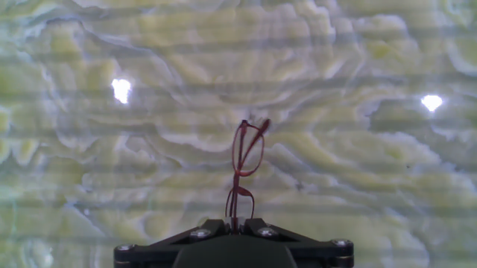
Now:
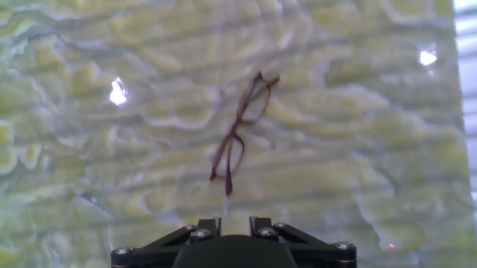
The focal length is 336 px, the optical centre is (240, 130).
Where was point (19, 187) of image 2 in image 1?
[5, 182]
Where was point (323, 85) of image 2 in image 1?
[367, 126]
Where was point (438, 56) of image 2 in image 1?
out of view
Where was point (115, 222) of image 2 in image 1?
[106, 240]
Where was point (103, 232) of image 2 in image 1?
[91, 250]
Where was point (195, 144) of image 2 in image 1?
[211, 169]
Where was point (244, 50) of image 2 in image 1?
[283, 74]
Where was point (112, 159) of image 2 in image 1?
[115, 169]
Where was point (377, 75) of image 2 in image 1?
[431, 126]
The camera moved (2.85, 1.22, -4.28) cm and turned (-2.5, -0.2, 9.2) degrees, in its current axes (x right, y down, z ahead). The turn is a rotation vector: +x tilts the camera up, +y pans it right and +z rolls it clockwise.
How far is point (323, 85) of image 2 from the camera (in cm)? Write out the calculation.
Match in image 1: (367, 126)
Lens distortion: small
Corrected for the turn = (367, 126) rotated by (2.5, 0.2, -9.2) degrees = (365, 91)
Shift in x = 365 - 323 = 42 px
Pixels from centre = 365 - 240 = 125 px
Depth = (focal length · move right - pixels from centre · move ahead) / shift = (336 · 2.85 - 125 · (-4.28)) / 42 = (957.6 - (-535)) / 42 = 1492.6 / 42 = 35.5 cm
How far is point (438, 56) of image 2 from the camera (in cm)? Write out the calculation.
Match in image 1: out of view, so can't triangulate
Depth by eye ≈ 32.8 cm
